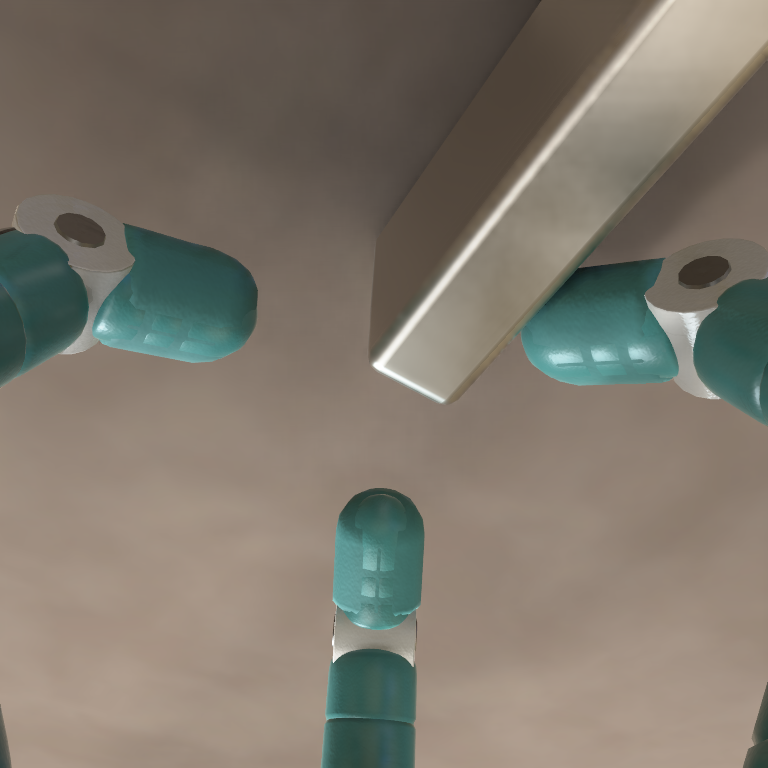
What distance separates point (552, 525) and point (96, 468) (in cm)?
12.8

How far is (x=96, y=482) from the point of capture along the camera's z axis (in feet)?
0.64

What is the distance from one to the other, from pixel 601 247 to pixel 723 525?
0.10 m

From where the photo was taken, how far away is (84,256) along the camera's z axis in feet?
0.31

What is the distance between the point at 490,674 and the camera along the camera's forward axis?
9.91 inches

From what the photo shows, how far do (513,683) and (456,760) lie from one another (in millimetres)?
62

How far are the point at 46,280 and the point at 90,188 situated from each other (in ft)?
0.21

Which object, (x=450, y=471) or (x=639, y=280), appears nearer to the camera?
(x=639, y=280)

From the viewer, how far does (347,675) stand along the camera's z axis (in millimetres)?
137

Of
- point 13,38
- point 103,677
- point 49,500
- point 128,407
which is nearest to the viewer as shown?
point 13,38

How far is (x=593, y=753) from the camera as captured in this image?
0.29 m

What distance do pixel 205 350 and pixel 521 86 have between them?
0.06 m

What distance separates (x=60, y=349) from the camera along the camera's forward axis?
94mm

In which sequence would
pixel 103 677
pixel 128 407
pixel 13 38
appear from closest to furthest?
pixel 13 38, pixel 128 407, pixel 103 677

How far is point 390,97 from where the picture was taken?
0.13 meters

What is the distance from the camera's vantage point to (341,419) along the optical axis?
0.592ft

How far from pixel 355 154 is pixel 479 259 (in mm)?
49

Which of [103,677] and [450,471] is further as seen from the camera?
[103,677]

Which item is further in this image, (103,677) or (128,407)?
(103,677)

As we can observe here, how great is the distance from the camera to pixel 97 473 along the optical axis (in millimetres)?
194

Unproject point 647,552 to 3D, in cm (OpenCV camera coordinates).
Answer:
(7.8, 5.0, 20.9)

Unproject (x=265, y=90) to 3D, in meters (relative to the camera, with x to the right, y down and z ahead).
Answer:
(-0.022, -0.054, 0.132)

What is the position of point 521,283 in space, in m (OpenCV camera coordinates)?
(0.020, -0.015, 0.104)
